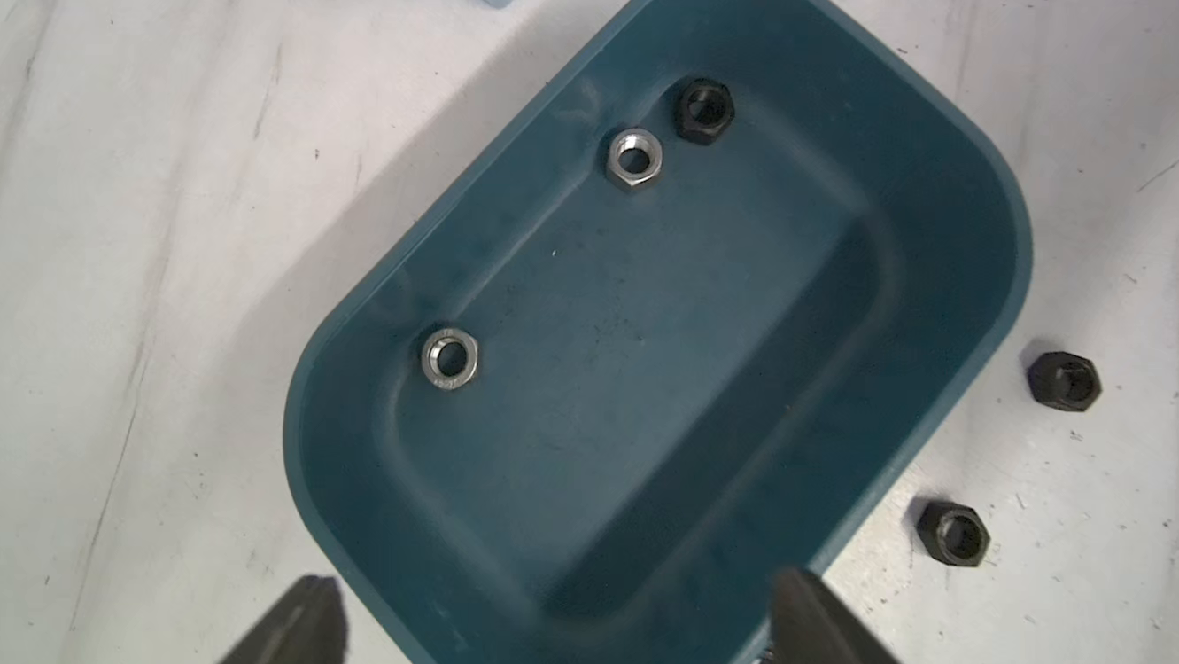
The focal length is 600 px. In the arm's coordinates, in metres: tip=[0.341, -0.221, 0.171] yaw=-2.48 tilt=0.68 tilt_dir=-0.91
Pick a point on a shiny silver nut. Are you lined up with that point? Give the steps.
Shiny silver nut: pixel (637, 153)
Spot straight below the gripper: (531, 471)
Offset right in the picture ≈ 0.048 m
Offset up in the picture ≈ 0.126 m
Picture right, in the arm's axes = (cos(yaw), sin(yaw)) = (cos(-2.48), sin(-2.48)) = (-0.789, -0.614)
Picture up, in the arm's axes = (-sin(yaw), cos(yaw)) = (0.614, -0.789)
Move = offset right · picture right + offset up · picture up = 0.048 · (-0.789, -0.614) + 0.126 · (0.614, -0.789) = (0.039, -0.129) m
New position = tip + move = (0.341, -0.221) + (0.039, -0.129) = (0.380, -0.350) m
Length of the move = √(0.039² + (-0.129)²) = 0.135 m
Lined up (within 0.02 m)? 0.135 ≥ 0.02, so no
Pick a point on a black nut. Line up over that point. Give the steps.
Black nut: pixel (1062, 375)
Spot straight below the gripper: (531, 471)
Offset right in the picture ≈ 0.219 m
Offset up in the picture ≈ 0.034 m
Picture right, in the arm's axes = (cos(yaw), sin(yaw)) = (cos(-2.48), sin(-2.48)) = (-0.789, -0.614)
Picture up, in the arm's axes = (-sin(yaw), cos(yaw)) = (0.614, -0.789)
Move = offset right · picture right + offset up · picture up = 0.219 · (-0.789, -0.614) + 0.034 · (0.614, -0.789) = (-0.152, -0.161) m
New position = tip + move = (0.341, -0.221) + (-0.152, -0.161) = (0.189, -0.382) m
Length of the move = √((-0.152)² + (-0.161)²) = 0.221 m
Already lined up (within 0.02 m)? 0.221 ≥ 0.02, so no
